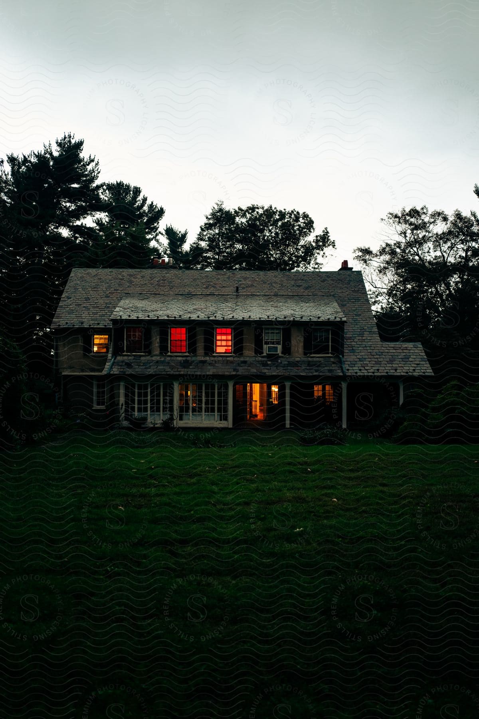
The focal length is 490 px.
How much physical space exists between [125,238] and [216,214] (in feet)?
33.1

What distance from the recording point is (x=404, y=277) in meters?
32.6

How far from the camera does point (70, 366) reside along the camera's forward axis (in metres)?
23.7

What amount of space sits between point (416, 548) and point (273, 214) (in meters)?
36.7

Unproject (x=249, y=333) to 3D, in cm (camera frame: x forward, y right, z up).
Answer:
(2167, 45, 116)

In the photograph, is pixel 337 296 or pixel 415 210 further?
pixel 415 210

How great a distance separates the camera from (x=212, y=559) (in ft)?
21.9

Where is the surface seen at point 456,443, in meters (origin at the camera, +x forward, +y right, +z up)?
(14.43, 6.40, -2.49)

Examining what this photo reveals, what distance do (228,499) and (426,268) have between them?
27.8m

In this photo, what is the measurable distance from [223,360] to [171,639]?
1633cm

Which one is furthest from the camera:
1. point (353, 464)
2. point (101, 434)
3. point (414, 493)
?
point (101, 434)

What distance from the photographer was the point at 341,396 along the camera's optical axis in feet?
68.2

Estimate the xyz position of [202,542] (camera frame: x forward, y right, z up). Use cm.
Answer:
(716, -55, -267)

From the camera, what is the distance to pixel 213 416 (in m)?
20.6

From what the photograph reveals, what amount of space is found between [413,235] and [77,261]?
74.2 feet

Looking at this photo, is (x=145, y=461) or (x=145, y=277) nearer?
(x=145, y=461)

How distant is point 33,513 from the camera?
8.21 meters

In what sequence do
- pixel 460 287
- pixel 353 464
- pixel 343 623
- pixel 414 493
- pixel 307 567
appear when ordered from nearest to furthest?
pixel 343 623
pixel 307 567
pixel 414 493
pixel 353 464
pixel 460 287

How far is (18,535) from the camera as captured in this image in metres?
7.36

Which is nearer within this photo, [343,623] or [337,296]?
[343,623]

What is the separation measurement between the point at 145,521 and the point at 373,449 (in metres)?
8.16

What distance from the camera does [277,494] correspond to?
9258 mm

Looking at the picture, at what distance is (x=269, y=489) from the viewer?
9.59m
